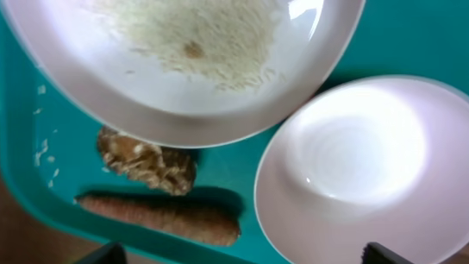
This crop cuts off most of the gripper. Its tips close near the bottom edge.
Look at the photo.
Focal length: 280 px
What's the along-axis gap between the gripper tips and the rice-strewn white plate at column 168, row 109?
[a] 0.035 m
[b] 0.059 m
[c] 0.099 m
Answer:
c
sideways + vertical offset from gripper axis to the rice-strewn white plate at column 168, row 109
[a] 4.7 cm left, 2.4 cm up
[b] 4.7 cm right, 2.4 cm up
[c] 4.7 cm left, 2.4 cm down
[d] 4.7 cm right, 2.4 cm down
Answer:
a
